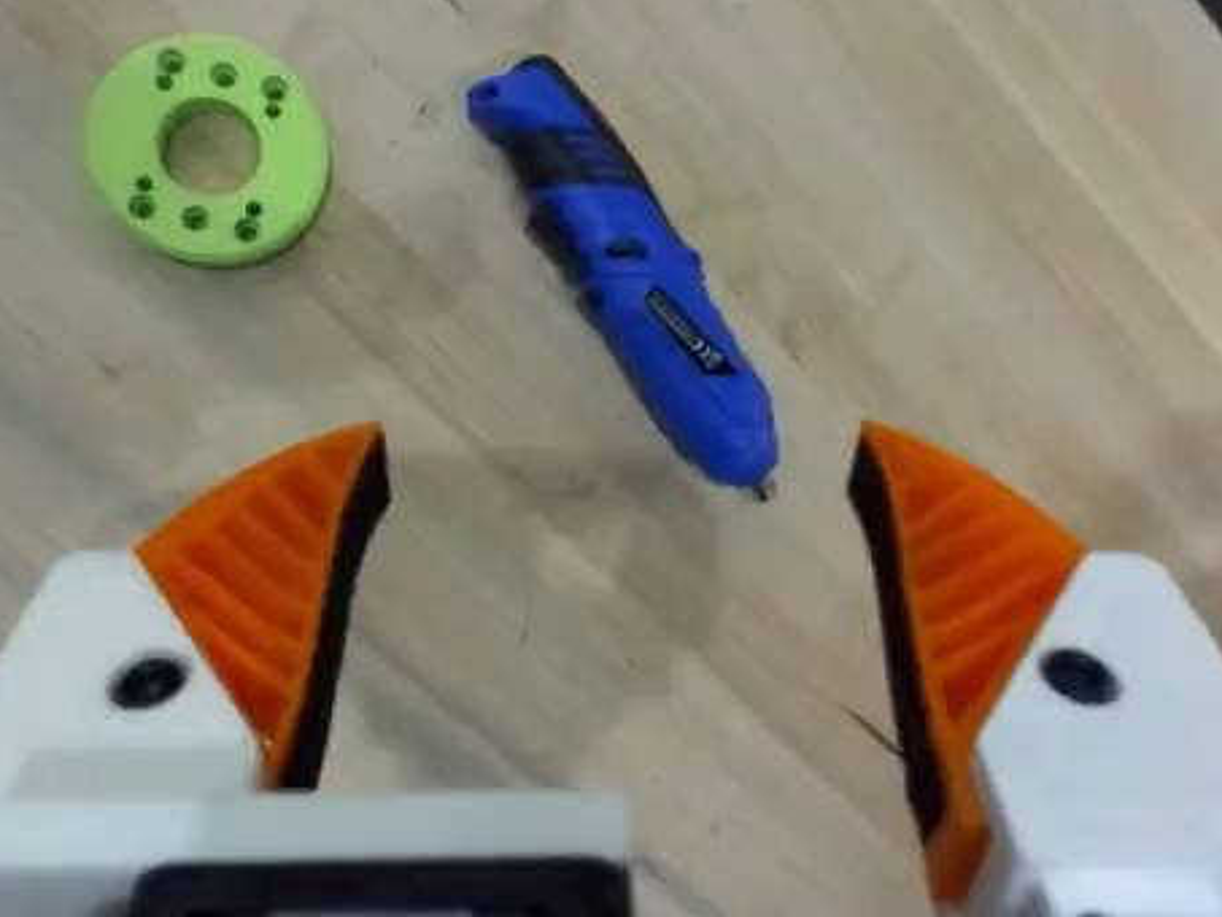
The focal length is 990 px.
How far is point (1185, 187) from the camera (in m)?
0.533
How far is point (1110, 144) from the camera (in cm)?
51.9
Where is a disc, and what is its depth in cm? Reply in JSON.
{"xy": [203, 146], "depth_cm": 39.3}
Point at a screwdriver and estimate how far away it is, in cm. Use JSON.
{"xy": [624, 273], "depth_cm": 40.4}
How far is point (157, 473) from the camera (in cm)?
39.2
